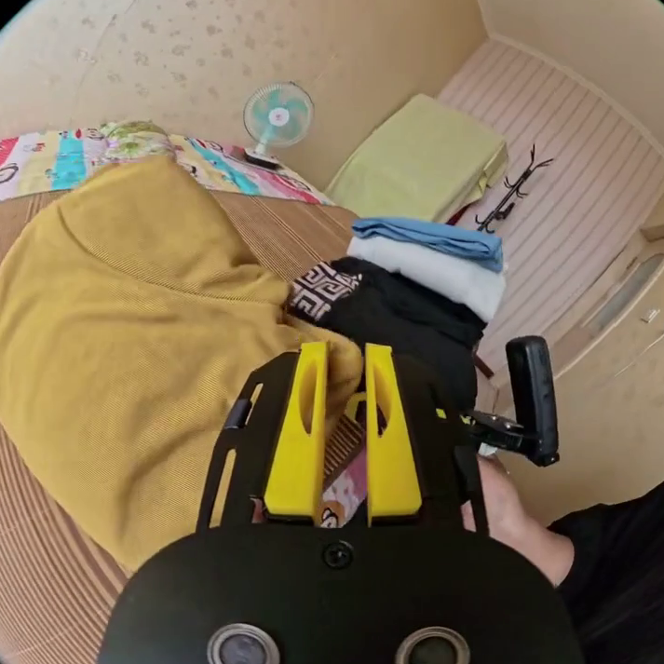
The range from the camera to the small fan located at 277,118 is 1.2 m.
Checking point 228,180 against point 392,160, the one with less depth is point 228,180.
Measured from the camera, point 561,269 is 1.9 m away.
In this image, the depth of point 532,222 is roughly 1.9 m.
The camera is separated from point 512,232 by 2.0 m.
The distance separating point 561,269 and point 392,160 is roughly 1.9 m.
